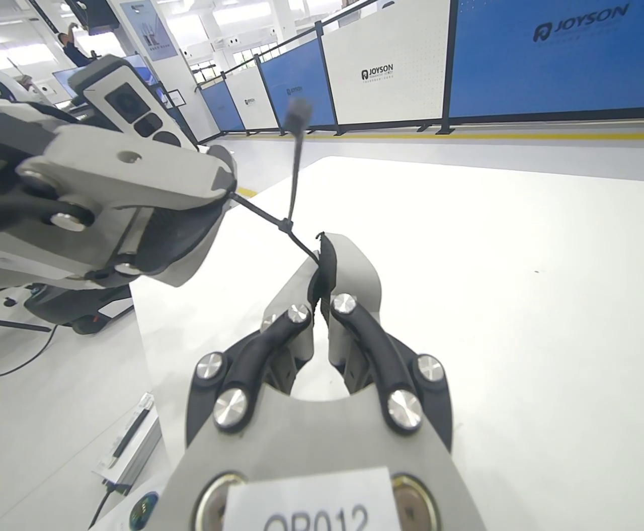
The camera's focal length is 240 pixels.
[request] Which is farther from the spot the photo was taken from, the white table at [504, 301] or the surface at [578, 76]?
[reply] The surface at [578, 76]
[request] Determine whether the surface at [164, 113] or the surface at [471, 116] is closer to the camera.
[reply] The surface at [164, 113]
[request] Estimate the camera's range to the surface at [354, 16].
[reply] 7.1 feet
